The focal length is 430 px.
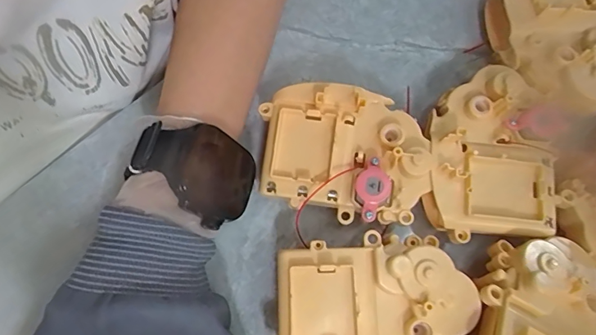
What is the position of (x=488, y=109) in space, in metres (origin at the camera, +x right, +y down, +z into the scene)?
(0.107, -0.033, 0.241)

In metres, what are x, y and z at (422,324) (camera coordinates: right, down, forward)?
(0.061, 0.078, 0.212)

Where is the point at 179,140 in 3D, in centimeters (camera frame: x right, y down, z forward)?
(-5.7, -1.3, 20.5)

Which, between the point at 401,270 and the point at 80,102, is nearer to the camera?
the point at 401,270

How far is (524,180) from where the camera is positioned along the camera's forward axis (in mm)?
236

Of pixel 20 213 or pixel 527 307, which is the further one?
pixel 20 213

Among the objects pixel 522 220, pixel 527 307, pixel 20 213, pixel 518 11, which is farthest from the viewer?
pixel 518 11

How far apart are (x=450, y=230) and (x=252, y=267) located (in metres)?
0.11

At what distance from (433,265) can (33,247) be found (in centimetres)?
22.2

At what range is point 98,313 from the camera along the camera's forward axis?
0.595 feet

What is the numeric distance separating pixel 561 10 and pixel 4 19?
0.980 feet

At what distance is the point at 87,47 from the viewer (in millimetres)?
231

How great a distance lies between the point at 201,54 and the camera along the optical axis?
0.747ft

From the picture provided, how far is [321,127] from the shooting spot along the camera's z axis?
24.1 cm

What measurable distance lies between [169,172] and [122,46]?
0.08 m

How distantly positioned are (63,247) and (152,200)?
87 millimetres

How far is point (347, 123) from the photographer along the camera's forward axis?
0.24 metres

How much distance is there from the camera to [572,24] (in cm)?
26.3

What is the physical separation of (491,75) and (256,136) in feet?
0.47

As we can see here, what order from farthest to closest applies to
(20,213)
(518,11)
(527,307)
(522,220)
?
1. (518,11)
2. (20,213)
3. (522,220)
4. (527,307)

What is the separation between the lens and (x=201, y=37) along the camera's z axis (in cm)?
22.8

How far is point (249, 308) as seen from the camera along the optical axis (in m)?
0.24
